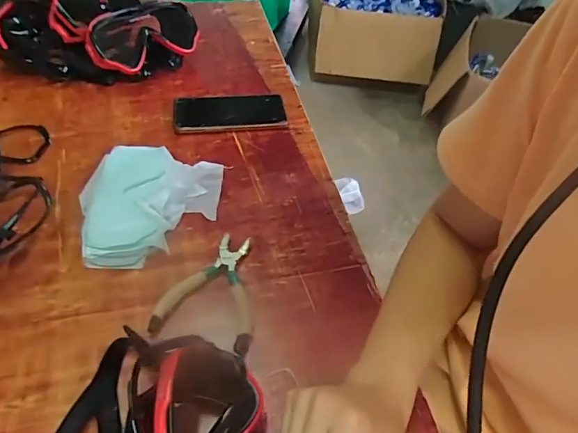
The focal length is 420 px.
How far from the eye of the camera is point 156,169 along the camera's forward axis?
0.486 m

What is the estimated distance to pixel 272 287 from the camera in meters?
0.424

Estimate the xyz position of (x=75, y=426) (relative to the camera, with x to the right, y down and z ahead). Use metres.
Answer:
(-0.166, 0.164, 0.327)

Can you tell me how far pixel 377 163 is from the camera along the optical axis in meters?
1.633

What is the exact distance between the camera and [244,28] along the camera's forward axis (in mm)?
780

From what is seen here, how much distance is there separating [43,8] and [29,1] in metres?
0.020

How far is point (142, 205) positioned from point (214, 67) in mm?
329

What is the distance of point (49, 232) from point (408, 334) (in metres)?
0.386

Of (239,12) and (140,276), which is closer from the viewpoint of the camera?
(140,276)

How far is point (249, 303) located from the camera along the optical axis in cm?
40.8

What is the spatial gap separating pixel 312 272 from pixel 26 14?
59.3 centimetres

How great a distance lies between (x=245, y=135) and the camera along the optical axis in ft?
1.897

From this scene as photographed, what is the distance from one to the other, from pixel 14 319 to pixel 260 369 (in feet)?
0.769

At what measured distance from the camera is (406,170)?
162.2 cm

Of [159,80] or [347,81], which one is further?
[347,81]

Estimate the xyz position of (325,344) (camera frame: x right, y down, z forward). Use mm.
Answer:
(34, 120, 392)

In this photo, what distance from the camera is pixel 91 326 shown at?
0.389m

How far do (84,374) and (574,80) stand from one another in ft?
1.366

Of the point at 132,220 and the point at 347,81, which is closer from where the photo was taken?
the point at 132,220

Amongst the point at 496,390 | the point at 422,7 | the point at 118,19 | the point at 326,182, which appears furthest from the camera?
the point at 422,7

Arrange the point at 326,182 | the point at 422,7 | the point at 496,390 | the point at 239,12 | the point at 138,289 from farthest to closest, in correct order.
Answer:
the point at 422,7 > the point at 239,12 > the point at 326,182 > the point at 138,289 > the point at 496,390

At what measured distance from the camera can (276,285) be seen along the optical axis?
426mm

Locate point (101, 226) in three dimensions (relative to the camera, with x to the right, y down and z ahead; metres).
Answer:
(-0.199, 0.011, 0.443)
